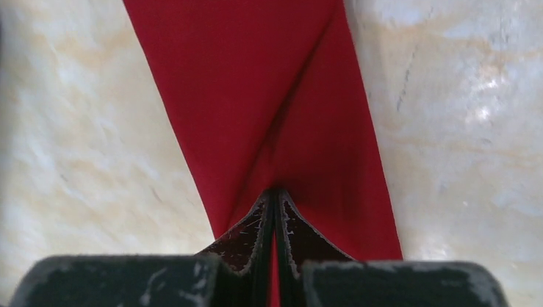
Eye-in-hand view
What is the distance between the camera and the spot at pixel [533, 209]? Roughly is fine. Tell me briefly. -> Approximately 12 cm.
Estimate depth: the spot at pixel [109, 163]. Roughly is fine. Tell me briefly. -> Around 18 cm.
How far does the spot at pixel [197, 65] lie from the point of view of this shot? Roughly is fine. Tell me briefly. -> The depth is 13 cm.
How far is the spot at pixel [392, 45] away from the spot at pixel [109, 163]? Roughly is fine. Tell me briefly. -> Estimated: 16 cm.
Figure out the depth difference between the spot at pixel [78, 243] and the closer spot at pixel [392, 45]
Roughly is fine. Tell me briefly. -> By about 12 cm.
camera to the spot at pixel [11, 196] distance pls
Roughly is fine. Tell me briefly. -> The spot at pixel [11, 196] sits about 23 cm away.
